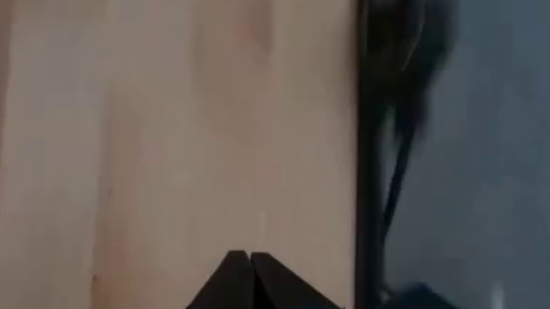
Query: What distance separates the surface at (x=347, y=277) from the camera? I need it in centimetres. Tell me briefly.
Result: From the viewpoint of this photo, the surface at (x=347, y=277) is 28.0 cm away.
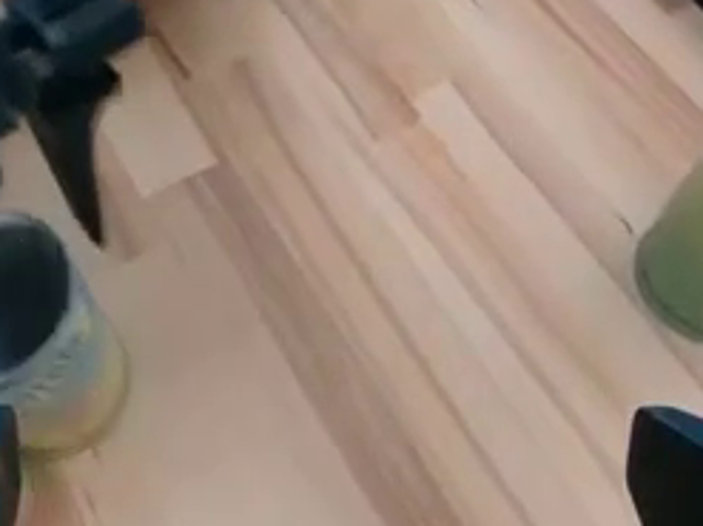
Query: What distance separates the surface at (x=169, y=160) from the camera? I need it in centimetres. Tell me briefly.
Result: From the viewpoint of this photo, the surface at (x=169, y=160) is 44.6 cm away.
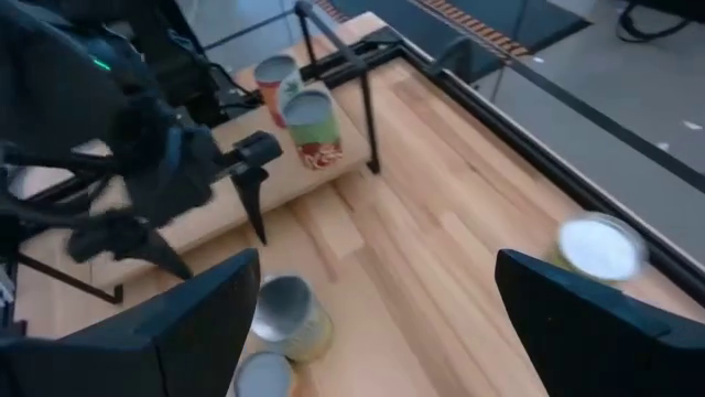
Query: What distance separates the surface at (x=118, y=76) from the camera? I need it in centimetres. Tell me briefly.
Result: From the viewpoint of this photo, the surface at (x=118, y=76) is 20.6 cm away.
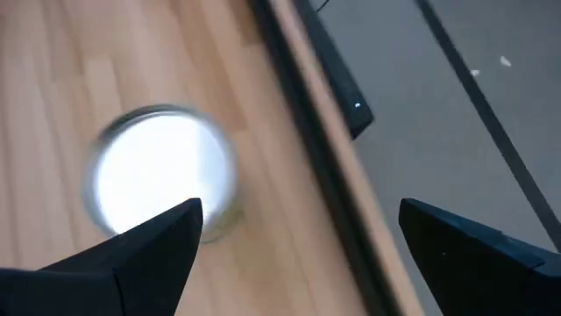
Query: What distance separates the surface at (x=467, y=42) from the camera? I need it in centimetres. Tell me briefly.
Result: From the viewpoint of this photo, the surface at (x=467, y=42) is 128.9 cm away.
